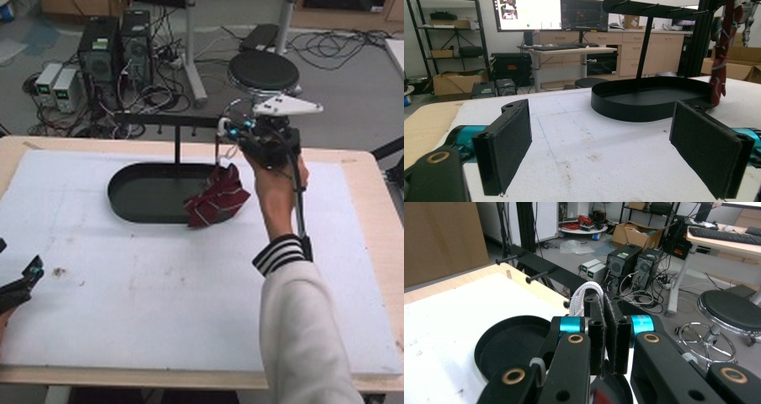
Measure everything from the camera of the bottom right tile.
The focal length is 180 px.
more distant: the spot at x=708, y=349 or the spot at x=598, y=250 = the spot at x=598, y=250
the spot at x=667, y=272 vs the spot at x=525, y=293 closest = the spot at x=525, y=293
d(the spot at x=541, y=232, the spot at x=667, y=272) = 167.1 cm
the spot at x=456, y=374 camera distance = 31.2 cm
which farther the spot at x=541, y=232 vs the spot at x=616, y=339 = the spot at x=541, y=232
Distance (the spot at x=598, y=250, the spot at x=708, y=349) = 187.8 cm
